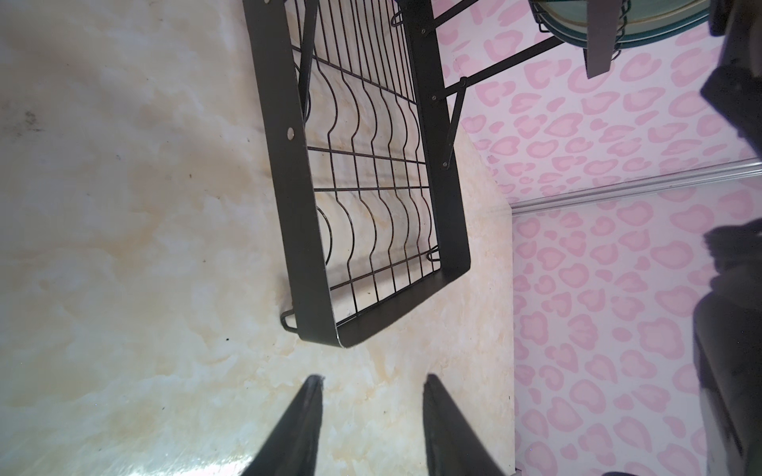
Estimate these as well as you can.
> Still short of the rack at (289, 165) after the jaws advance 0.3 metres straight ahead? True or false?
false
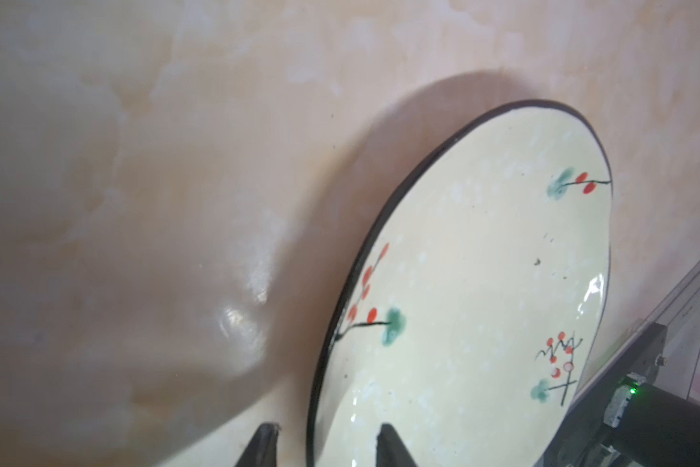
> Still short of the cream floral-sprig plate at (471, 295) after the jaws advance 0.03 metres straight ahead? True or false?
true
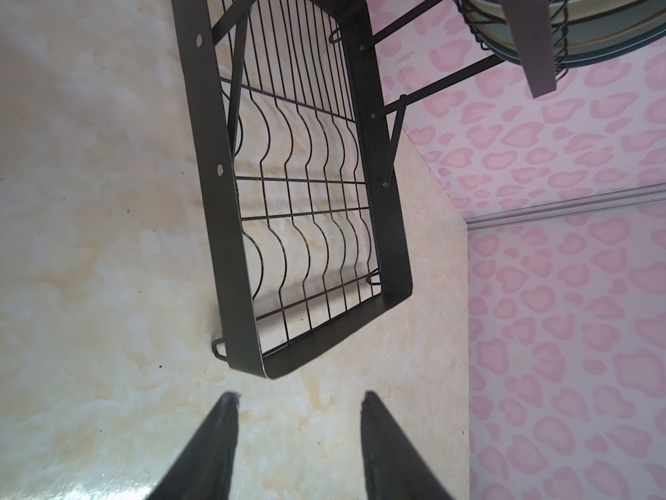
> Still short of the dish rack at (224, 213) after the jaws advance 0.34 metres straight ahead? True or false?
false
